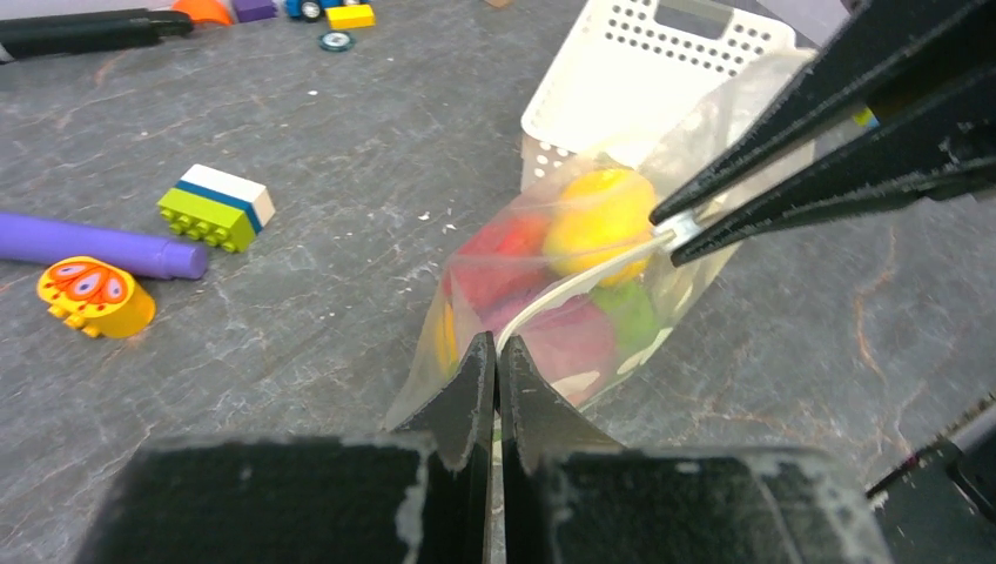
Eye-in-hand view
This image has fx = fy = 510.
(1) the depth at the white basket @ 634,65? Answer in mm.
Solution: approximately 596 millimeters
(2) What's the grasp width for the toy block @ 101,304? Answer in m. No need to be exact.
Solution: approximately 0.05 meters
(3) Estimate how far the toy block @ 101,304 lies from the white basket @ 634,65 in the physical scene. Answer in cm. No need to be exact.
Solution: approximately 56 centimeters
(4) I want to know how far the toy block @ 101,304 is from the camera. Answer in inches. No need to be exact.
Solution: approximately 13 inches
